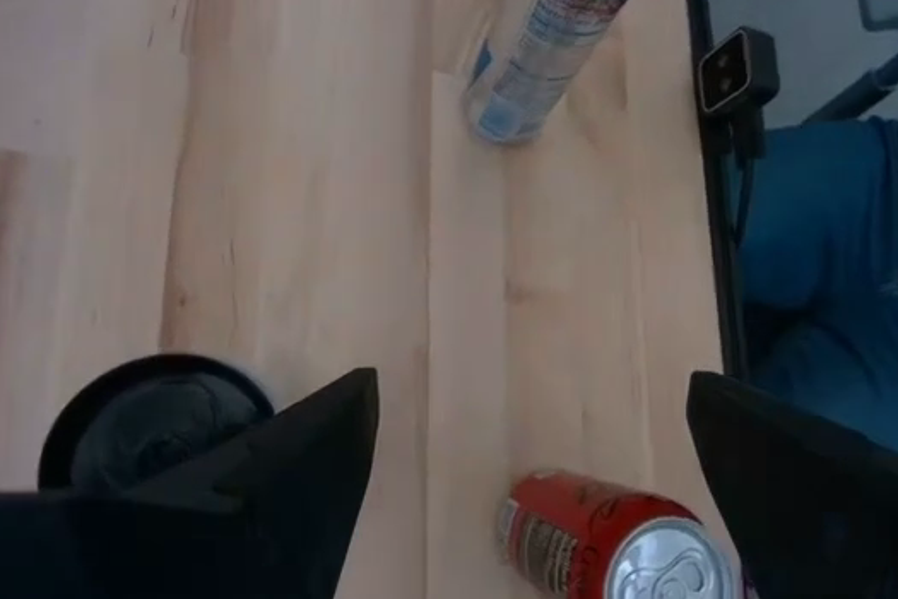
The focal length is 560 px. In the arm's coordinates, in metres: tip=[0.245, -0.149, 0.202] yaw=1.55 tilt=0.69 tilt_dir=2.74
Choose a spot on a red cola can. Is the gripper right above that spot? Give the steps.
Red cola can: pixel (608, 546)
Spot straight below the gripper: (404, 444)
Gap right in the picture ~ 0.061 m
Gap up in the picture ~ -0.041 m
Picture right, in the arm's axes = (cos(yaw), sin(yaw)) = (cos(1.55), sin(1.55)) = (0.021, 1.000)
Picture up, in the arm's axes = (-sin(yaw), cos(yaw)) = (-1.000, 0.021)
Move = gap right * picture right + gap up * picture up = 0.061 * (0.021, 1.000) + (-0.041) * (-1.000, 0.021) = (0.042, 0.060) m
Goal = tip + move = (0.245, -0.149) + (0.042, 0.060) = (0.287, -0.089) m
Distance to move = sqrt(0.042**2 + 0.060**2) = 0.073 m
Lined up (within 0.02 m)? 0.073 >= 0.02, so no
